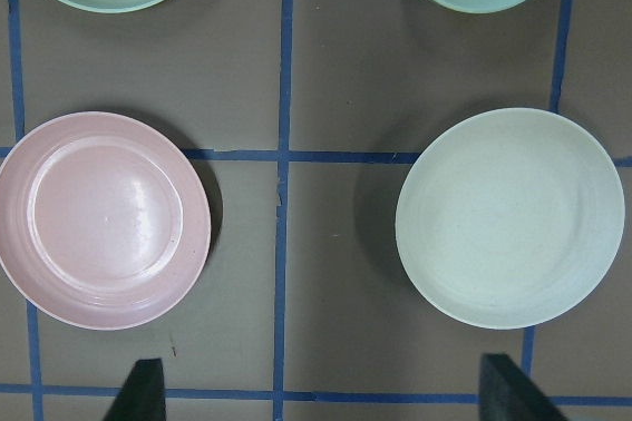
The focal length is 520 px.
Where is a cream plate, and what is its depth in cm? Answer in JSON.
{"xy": [509, 217], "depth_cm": 47.6}
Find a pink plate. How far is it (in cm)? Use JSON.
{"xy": [99, 219], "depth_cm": 49.0}
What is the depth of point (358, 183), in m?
0.480
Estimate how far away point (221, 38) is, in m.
0.461
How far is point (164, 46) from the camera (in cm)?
46.4
